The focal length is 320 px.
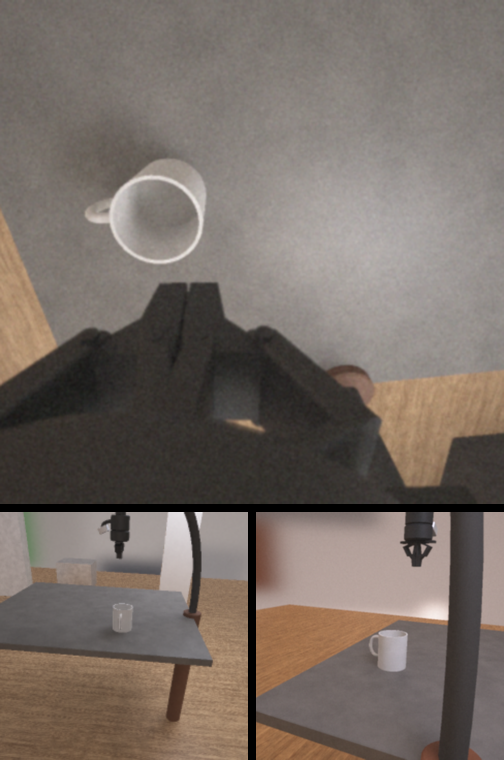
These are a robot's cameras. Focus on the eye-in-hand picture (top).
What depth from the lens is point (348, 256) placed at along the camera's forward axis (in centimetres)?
43.6

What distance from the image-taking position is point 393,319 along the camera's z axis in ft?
1.599

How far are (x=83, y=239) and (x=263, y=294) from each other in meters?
0.247

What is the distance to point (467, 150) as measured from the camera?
0.394 metres

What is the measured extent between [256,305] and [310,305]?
77 millimetres

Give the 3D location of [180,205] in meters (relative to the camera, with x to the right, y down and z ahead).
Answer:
(-0.087, -0.056, 0.379)

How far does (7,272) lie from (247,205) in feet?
3.908

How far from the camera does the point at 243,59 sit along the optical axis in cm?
32.8

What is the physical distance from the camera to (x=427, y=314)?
48.9cm

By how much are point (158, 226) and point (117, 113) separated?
5.13 inches

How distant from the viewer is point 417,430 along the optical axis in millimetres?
1719

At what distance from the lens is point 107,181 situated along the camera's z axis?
36.2cm

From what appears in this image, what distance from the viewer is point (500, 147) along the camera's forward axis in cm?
39.7

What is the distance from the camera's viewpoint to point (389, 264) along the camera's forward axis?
0.447 meters

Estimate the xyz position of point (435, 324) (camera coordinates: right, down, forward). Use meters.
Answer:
(0.269, 0.109, 0.499)

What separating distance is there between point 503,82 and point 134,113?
398 mm

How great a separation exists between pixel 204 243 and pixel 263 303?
12.3cm

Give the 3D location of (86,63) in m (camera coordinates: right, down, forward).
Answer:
(-0.169, -0.191, 0.312)
